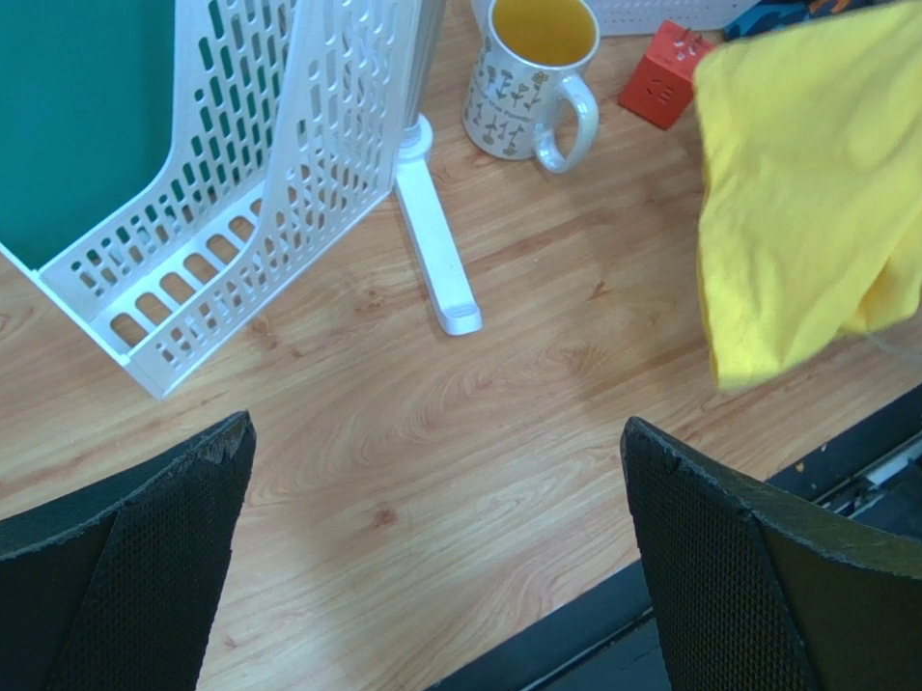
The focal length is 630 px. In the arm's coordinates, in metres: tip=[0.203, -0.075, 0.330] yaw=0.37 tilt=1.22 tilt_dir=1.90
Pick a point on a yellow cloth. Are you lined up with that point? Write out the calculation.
Yellow cloth: pixel (875, 109)
Where the gripper would land if it went straight down: (377, 529)
Gap right in the image ≈ 0.240 m
Gap up in the image ≈ 0.200 m
Image right, in the arm's axes = (cos(yaw), sin(yaw)) = (cos(0.37), sin(0.37)) = (0.932, 0.362)
Image up, in the arm's axes = (-sin(yaw), cos(yaw)) = (-0.362, 0.932)
Move = gap right · image right + gap up · image up = 0.240 · (0.932, 0.362) + 0.200 · (-0.362, 0.932) = (0.151, 0.273) m
Goal = tip + move = (0.203, -0.075) + (0.151, 0.273) = (0.354, 0.198) m
Distance to move = √(0.151² + 0.273²) = 0.312 m
Lined up (within 0.02 m)? 0.312 ≥ 0.02, so no
